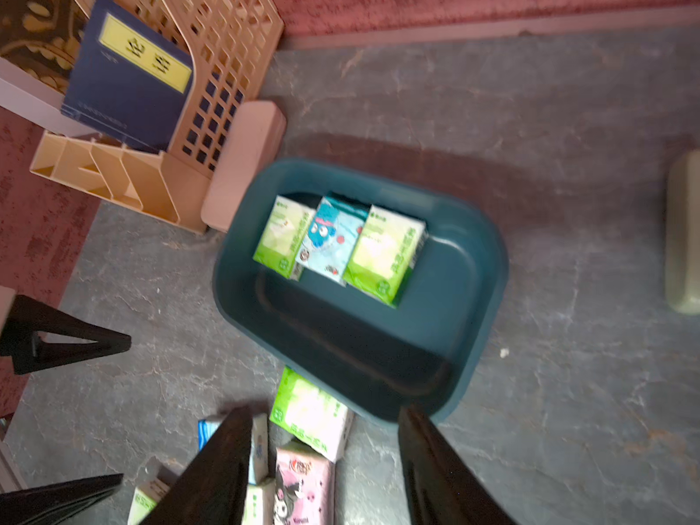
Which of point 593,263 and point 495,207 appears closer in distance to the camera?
point 593,263

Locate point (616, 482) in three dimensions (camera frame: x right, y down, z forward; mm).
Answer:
(177, 138, 220)

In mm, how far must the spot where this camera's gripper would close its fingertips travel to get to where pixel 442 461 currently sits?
38

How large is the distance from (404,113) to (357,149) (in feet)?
0.200

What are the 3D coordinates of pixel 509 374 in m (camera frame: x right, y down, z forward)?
(0.125, 0.083, 0.251)

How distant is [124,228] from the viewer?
0.456m

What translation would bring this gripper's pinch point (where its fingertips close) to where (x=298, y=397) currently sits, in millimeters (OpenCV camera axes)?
(-40, 68, 176)

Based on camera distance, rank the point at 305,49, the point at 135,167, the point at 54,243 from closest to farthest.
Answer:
the point at 135,167
the point at 305,49
the point at 54,243

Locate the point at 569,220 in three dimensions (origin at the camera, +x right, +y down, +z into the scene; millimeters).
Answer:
(177, -32, 259)

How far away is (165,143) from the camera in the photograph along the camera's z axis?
35.8 centimetres

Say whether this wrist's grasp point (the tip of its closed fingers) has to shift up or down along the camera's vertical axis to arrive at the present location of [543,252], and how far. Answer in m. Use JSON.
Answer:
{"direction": "up", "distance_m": 0.057}

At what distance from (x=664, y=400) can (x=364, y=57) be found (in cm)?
39.9

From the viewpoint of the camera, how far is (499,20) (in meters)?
0.334

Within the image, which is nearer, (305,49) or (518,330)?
(518,330)

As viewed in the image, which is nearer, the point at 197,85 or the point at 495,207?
the point at 495,207

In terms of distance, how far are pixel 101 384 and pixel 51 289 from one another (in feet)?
0.871

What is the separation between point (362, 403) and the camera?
0.222 metres

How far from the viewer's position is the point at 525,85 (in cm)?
29.3

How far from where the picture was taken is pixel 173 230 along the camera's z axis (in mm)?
414

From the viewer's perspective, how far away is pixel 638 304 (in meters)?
0.235

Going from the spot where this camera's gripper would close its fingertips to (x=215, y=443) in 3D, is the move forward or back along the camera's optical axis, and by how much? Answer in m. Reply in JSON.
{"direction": "back", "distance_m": 0.022}

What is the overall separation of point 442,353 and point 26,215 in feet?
2.248

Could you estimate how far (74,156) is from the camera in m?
0.409

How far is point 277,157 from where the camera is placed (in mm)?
375

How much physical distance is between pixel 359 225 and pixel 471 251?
10.0 centimetres

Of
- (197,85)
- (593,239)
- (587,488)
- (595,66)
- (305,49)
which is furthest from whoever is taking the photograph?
(305,49)
